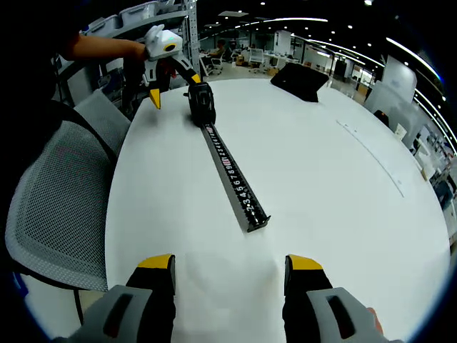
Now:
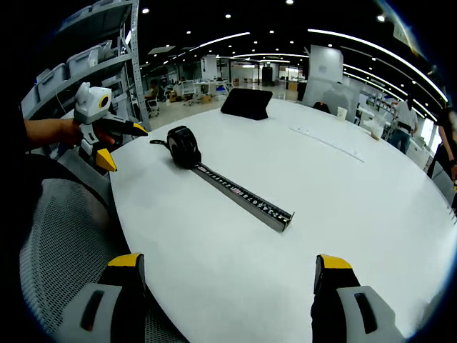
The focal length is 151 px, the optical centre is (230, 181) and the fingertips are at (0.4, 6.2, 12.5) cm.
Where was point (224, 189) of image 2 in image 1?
[216, 157]
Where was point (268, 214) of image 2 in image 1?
[241, 202]
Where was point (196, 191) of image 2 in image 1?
[193, 151]
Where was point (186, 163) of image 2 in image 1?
[197, 120]
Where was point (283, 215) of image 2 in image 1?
[258, 213]
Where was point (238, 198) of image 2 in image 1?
[223, 171]
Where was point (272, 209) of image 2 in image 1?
[250, 198]
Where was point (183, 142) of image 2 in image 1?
[197, 97]
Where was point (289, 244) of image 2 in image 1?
[248, 249]
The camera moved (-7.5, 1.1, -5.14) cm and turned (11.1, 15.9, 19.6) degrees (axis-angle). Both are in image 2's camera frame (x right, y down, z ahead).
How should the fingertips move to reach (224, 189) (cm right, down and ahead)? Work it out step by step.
Same point in image 1: (216, 157)
Lens distortion: small
Without the rotation = (216, 157) rotated by (-11.1, -15.9, -19.6) degrees = (170, 199)
Disparity in x = 170 - 224 = -54 px
Pixels from centre = 170 - 230 = -60 px
Depth = (focal length * move right - pixels from centre * move ahead) / disparity = (151 * (-7.5) - (-60) * (-5.14)) / (-54) = (-1132.5 - 308.4) / (-54) = -1440.9 / (-54) = 26.7 cm
Right of the camera = (x - centre x) * depth / focal length = (224 - 230) * 26.7 / 151 = -1.1 cm
Down from the camera = (y - centre y) * depth / focal length = (189 - 181) * 26.7 / 151 = 1.4 cm
Offset = (right, down, depth) - fingertips = (-1.1, 1.4, 26.7) - (0.4, 6.2, 12.5) = (-1.5, -4.8, 14.2) cm
Between the fingers? no
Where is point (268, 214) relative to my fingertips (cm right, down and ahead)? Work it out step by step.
Same point in image 1: (241, 202)
Lens distortion: small
Without the rotation = (241, 202) rotated by (-11.1, -15.9, -19.6) degrees = (211, 235)
Disparity in x = 211 - 268 = -57 px
Pixels from centre = 211 - 230 = -19 px
Depth = (focal length * move right - pixels from centre * move ahead) / disparity = (151 * (-7.5) - (-19) * (-5.14)) / (-57) = (-1132.5 - 97.66) / (-57) = -1230.16 / (-57) = 21.6 cm
Right of the camera ≈ 5.6 cm
Down from the camera ≈ 4.8 cm
Offset = (right, down, depth) - fingertips = (5.6, 4.8, 21.6) - (0.4, 6.2, 12.5) = (5.2, -1.4, 9.1) cm
Between the fingers? no
